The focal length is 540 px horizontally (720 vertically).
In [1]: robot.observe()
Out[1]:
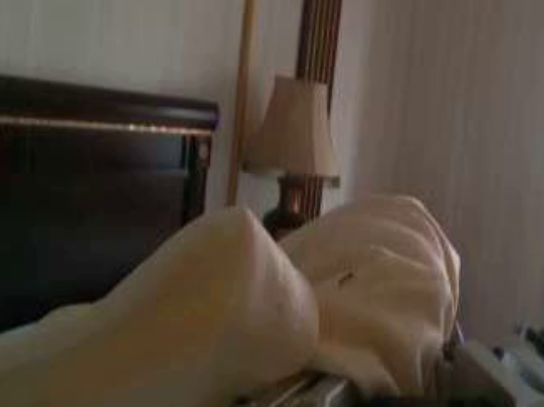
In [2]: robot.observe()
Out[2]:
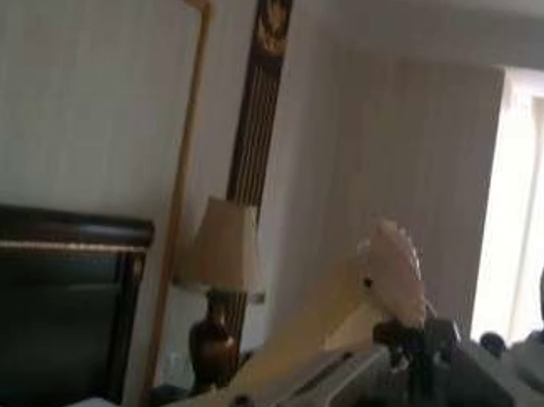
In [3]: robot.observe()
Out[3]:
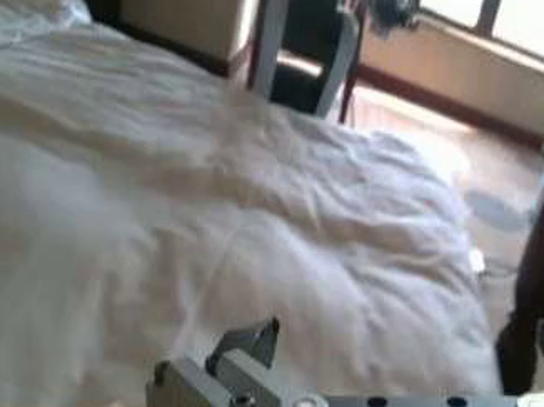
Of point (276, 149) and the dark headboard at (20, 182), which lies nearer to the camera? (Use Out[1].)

The dark headboard at (20, 182).

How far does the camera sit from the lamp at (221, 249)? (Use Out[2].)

2.55m.

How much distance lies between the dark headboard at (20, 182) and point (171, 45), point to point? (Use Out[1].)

0.64m.

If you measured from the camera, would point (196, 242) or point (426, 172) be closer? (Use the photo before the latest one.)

Point (196, 242).

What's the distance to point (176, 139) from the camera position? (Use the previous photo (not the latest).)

2.61m.

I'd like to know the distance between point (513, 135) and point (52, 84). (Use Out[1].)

2.58m.

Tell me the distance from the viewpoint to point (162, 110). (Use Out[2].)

2.52m.

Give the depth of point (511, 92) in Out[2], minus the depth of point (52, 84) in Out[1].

1.94m.

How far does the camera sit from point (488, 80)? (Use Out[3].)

4.07m.

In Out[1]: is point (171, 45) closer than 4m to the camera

Yep.

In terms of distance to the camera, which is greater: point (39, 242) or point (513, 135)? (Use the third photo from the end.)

Point (513, 135).

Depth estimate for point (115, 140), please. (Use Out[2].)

2.33m.

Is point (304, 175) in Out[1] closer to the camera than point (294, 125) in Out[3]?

Nope.

